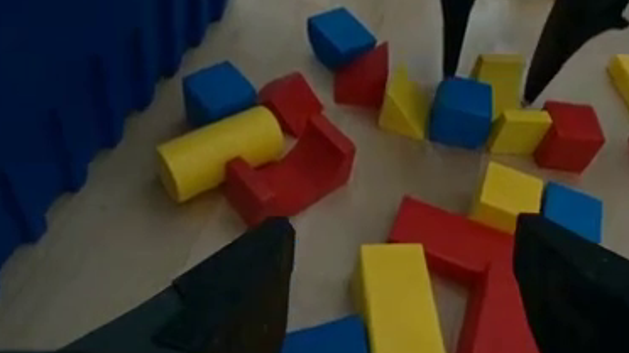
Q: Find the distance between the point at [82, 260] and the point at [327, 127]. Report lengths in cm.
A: 13.3 cm
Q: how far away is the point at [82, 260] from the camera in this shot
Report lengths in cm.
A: 26.2 cm
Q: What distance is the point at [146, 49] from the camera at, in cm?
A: 28.9 cm
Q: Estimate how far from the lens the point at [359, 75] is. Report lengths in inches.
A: 13.3 in
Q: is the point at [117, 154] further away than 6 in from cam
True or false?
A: true
